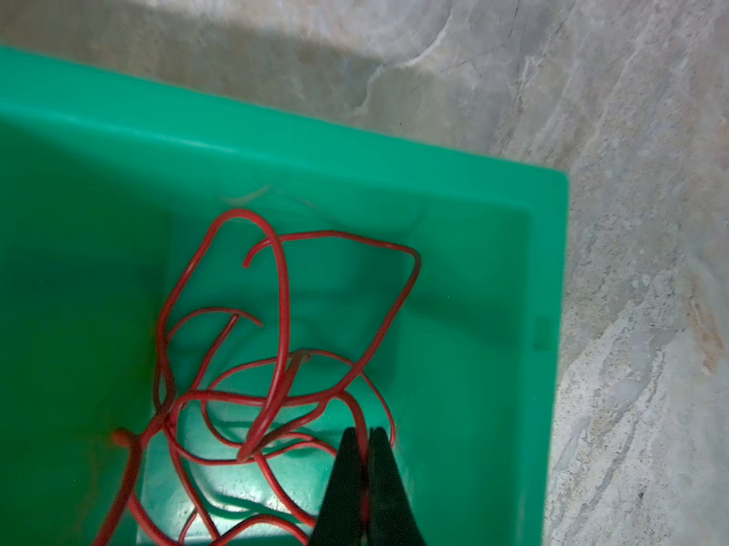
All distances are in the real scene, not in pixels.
(1) What's the distance between pixel (89, 466) and pixel (141, 406)? Reply in plain English.
Solution: ~27 mm
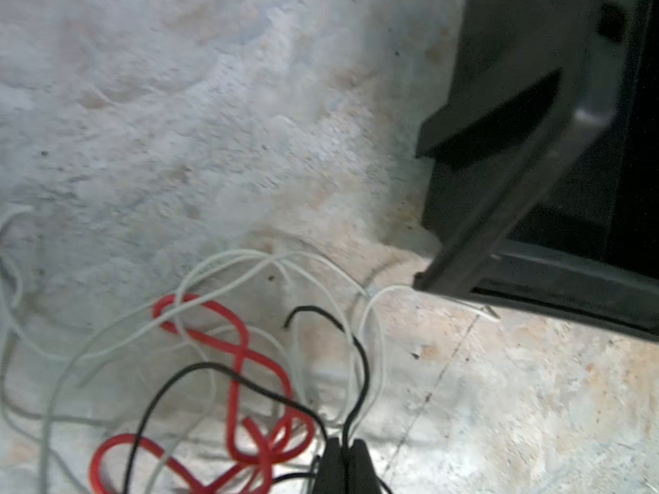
(2) What's the distance between pixel (136, 274) and pixel (351, 57)? Reply in plain English.
Solution: ~113 mm
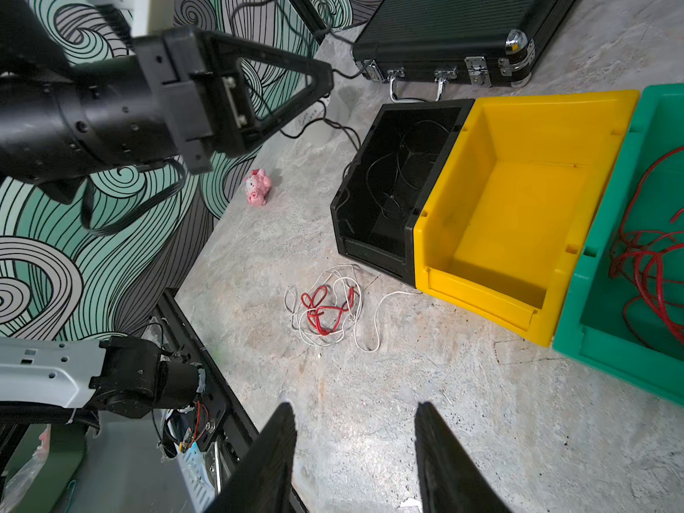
(3) What's the distance between pixel (674, 341) and pixel (428, 485)? Reply in plain English.
Solution: ~235 mm
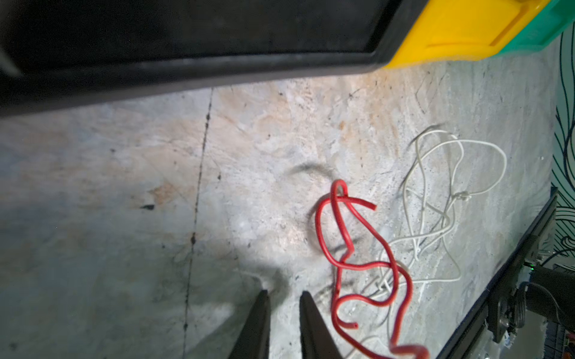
(4) What's the distance between pixel (321, 85) and pixel (148, 153)? Reply in plain English.
Solution: ~83 mm
